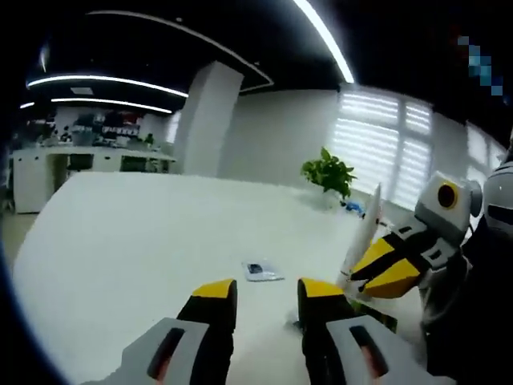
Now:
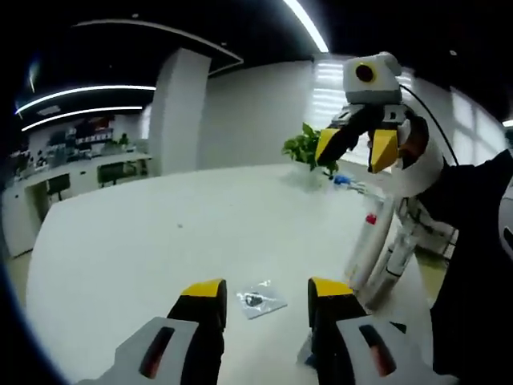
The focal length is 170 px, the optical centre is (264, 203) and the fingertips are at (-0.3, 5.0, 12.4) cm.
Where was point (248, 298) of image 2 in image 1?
[250, 266]
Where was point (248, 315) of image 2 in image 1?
[250, 278]
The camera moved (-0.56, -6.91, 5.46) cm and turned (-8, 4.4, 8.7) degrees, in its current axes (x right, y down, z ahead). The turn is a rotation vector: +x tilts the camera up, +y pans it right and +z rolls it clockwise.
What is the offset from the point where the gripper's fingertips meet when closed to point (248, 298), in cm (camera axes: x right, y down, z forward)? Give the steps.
Match in image 1: (250, 266)
Lens distortion: too large to triangulate
Depth by eye ~ 22.6 cm
Right of the camera ~ -2.4 cm
Down from the camera ~ 14.2 cm
Offset = (right, down, depth) - fingertips = (-2.4, 14.2, 22.6) - (-0.3, 5.0, 12.4) = (-2.1, 9.2, 10.2) cm
Would closing now pinch that exact spot? no
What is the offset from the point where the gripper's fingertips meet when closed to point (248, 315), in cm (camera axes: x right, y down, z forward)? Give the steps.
Match in image 1: (250, 278)
Lens distortion: too large to triangulate
Depth by eye ~ 19.5 cm
Right of the camera ~ -2.1 cm
Down from the camera ~ 15.3 cm
Offset = (right, down, depth) - fingertips = (-2.1, 15.3, 19.5) - (-0.3, 5.0, 12.4) = (-1.8, 10.3, 7.1) cm
Would closing now pinch that exact spot? no
